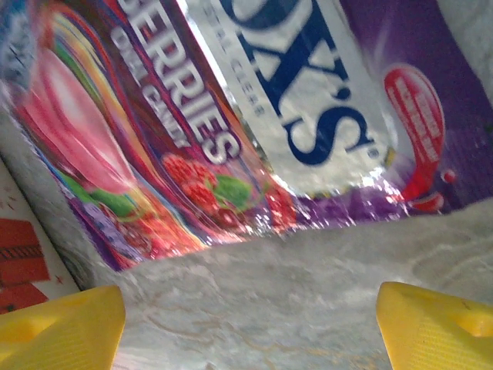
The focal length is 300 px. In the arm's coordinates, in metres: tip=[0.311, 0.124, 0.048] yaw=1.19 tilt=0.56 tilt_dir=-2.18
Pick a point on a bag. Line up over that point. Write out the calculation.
Bag: at (20, 261)
Where the gripper would land: (294, 249)
Gap right in the picture ≈ -0.171 m
Gap up in the picture ≈ -0.039 m
Picture right, in the arm's axes = (cos(yaw), sin(yaw)) = (cos(1.19), sin(1.19)) = (0.372, 0.928)
Picture up, in the arm's axes = (-sin(yaw), cos(yaw)) = (-0.928, 0.372)
Move = gap right · picture right + gap up · picture up = -0.171 · (0.372, 0.928) + (-0.039) · (-0.928, 0.372) = (-0.027, -0.173) m
New position = tip + move = (0.311, 0.124) + (-0.027, -0.173) = (0.284, -0.049) m
Distance to move = √((-0.027)² + (-0.173)²) = 0.175 m
Already lined up (within 0.02 m)? 0.175 ≥ 0.02, so no
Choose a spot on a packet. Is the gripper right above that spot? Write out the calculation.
Packet: at (230, 116)
Where the gripper would land: (294, 249)
Gap right in the picture ≈ -0.006 m
Gap up in the picture ≈ 0.056 m
Picture right, in the arm's axes = (cos(yaw), sin(yaw)) = (cos(1.19), sin(1.19)) = (0.372, 0.928)
Picture up, in the arm's axes = (-sin(yaw), cos(yaw)) = (-0.928, 0.372)
Move = gap right · picture right + gap up · picture up = -0.006 · (0.372, 0.928) + 0.056 · (-0.928, 0.372) = (-0.054, 0.015) m
New position = tip + move = (0.311, 0.124) + (-0.054, 0.015) = (0.257, 0.139) m
Distance to move = √((-0.054)² + 0.015²) = 0.056 m
Lined up (within 0.02 m)? 0.056 ≥ 0.02, so no
